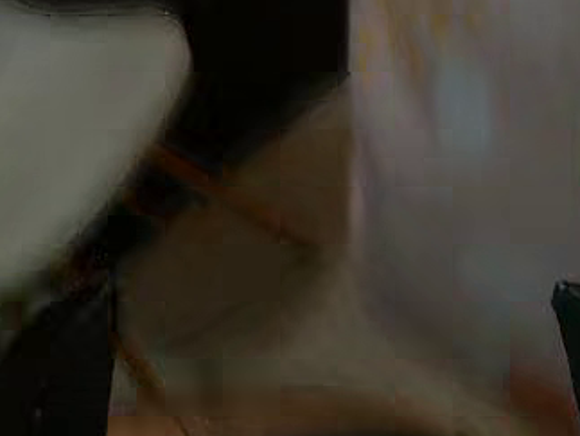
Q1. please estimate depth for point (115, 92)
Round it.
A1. 81cm.

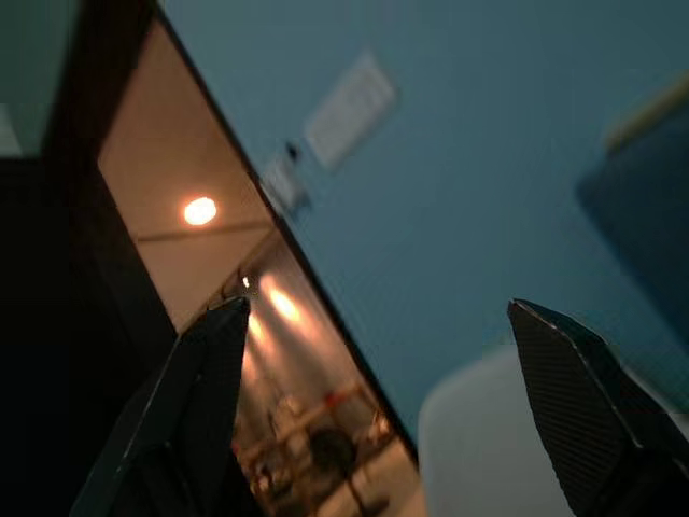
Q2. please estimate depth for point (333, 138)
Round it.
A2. 69cm.

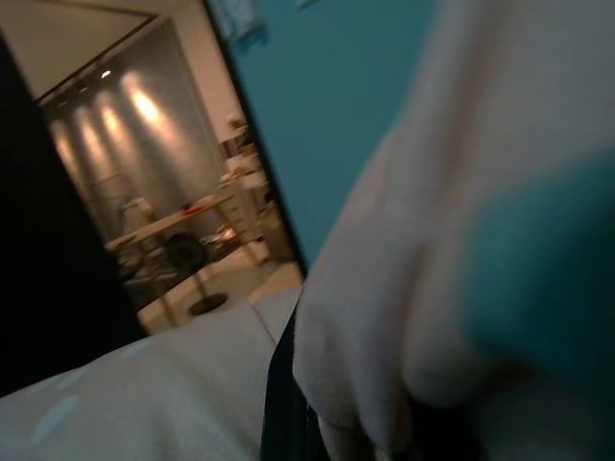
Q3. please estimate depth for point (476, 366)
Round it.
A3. 6cm.

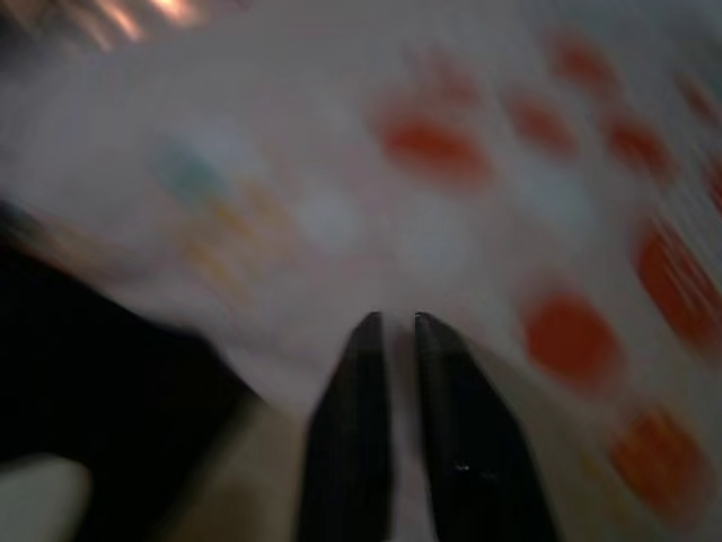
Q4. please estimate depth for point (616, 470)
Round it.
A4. 10cm.

